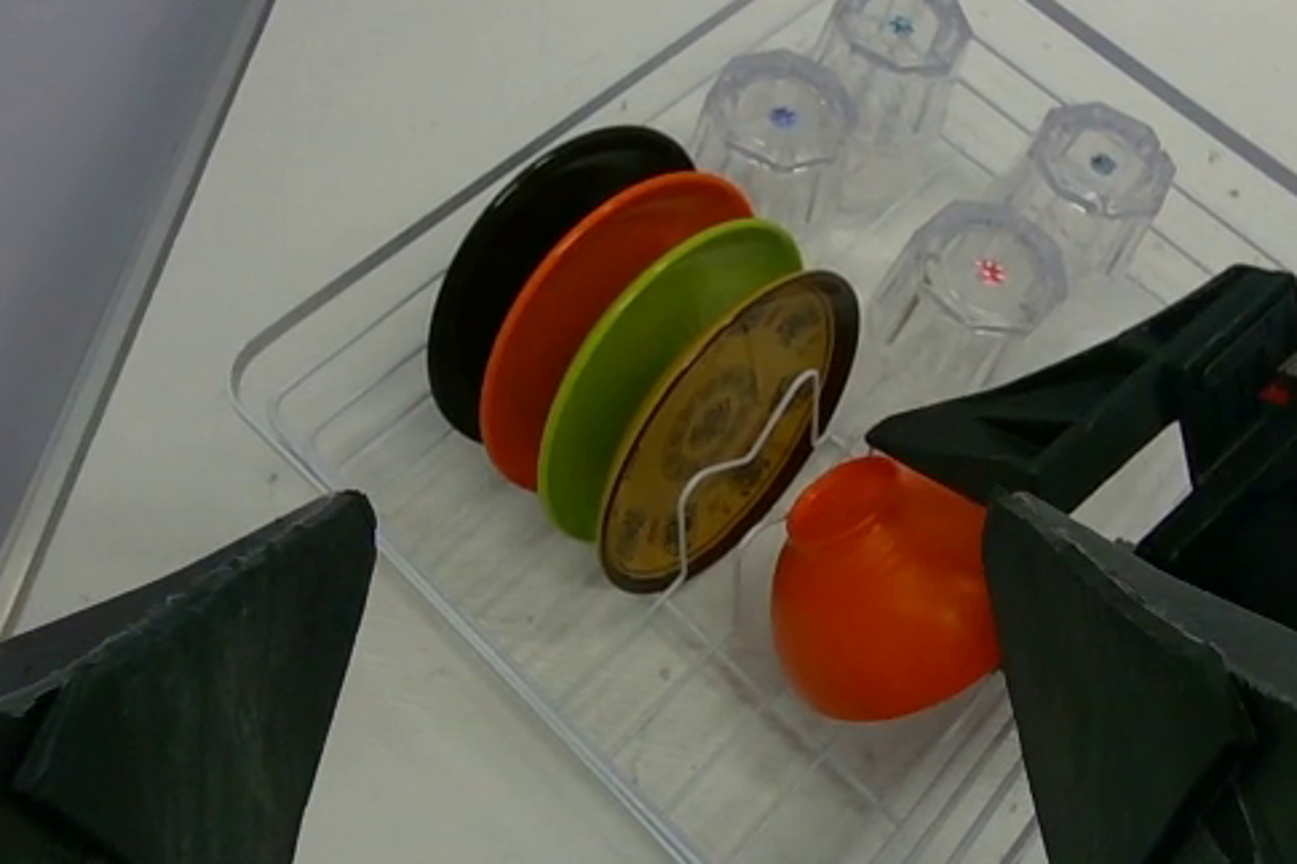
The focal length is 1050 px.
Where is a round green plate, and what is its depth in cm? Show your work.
Position in the image: (736, 258)
Opposite edges: (543, 498), (756, 221)
Size in pixels = sqrt((756 - 543)^2 + (498 - 221)^2) = 349 px
True size: about 13.2 cm
Depth = focal length * true size / size in pixels = 1050 * 13.2 / 349 = 39.7 cm
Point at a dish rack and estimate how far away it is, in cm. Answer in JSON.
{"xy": [854, 843], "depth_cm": 42.6}
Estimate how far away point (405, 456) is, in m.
0.475
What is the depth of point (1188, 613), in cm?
9.7
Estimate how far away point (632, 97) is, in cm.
58.6
